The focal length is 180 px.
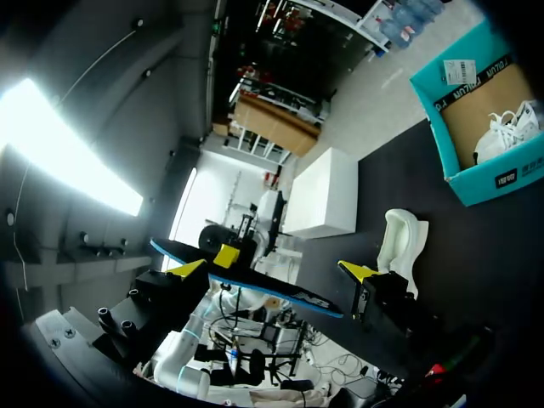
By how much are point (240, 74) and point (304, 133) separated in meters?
1.72

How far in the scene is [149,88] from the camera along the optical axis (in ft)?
7.44

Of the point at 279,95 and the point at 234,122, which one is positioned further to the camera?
the point at 234,122

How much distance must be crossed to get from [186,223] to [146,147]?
239.7 centimetres

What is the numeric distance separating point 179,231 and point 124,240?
1.74 metres

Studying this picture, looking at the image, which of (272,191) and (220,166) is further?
(220,166)

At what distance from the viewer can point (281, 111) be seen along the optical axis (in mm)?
3219

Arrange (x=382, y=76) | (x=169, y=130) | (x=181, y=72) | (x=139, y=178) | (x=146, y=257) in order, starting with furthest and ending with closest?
(x=169, y=130) → (x=146, y=257) → (x=139, y=178) → (x=181, y=72) → (x=382, y=76)

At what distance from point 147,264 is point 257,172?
4252mm

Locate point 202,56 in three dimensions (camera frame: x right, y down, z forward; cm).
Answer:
(-137.9, -280.4, 246.4)

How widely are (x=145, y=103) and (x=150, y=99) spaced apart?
0.16m

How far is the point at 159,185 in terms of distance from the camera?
14.427 feet

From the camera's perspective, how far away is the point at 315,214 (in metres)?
0.63

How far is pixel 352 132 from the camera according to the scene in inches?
86.21

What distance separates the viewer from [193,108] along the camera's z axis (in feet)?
12.44

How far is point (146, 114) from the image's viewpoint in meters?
2.62

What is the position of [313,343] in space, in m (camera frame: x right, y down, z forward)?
(0.437, 1.581, 1.487)

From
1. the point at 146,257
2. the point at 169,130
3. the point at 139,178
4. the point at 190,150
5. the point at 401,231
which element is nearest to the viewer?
the point at 401,231

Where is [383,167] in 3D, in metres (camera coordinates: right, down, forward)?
(0.380, -0.116, 0.531)

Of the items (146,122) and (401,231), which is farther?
(146,122)

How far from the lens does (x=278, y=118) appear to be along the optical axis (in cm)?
324.5

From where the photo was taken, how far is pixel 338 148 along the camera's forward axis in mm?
2477

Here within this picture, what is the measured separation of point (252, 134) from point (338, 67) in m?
2.97
